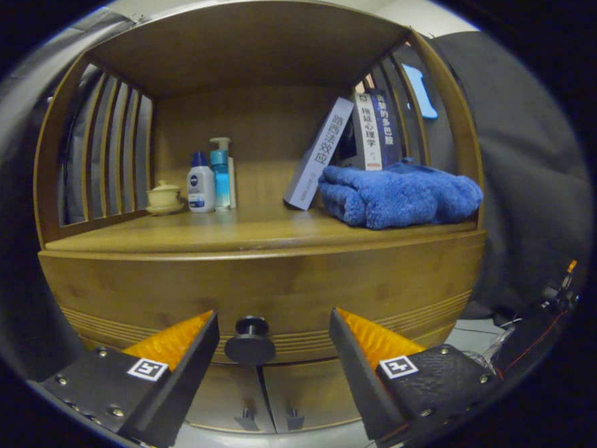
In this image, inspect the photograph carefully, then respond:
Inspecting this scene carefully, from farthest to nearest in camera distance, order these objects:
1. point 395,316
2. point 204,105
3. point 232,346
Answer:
point 204,105
point 395,316
point 232,346

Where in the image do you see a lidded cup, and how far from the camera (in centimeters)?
(165, 196), 38.1 centimeters

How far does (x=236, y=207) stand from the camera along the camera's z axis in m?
0.467

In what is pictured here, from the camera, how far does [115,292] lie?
0.141 metres

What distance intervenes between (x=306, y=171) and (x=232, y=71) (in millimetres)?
337

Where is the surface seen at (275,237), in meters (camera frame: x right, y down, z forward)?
(-0.018, 0.013, 0.176)

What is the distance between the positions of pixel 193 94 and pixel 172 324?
0.598 m

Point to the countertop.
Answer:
[245, 233]

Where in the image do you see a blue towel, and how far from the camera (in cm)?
(400, 196), 18.0 cm

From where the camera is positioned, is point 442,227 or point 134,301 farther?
point 442,227

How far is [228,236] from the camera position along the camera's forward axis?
18.3 centimetres

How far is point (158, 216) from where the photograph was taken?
1.240 feet

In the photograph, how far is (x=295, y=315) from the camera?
6.56 inches

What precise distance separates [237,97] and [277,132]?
157mm

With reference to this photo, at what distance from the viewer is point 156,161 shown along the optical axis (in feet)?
1.491

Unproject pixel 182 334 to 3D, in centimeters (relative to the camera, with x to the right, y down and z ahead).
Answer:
(-6.4, 7.2, 9.7)

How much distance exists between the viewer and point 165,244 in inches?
6.30

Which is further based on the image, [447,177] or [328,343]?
[447,177]

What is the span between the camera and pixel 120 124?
0.282 metres

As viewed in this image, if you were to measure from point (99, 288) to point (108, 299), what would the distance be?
0.049 ft
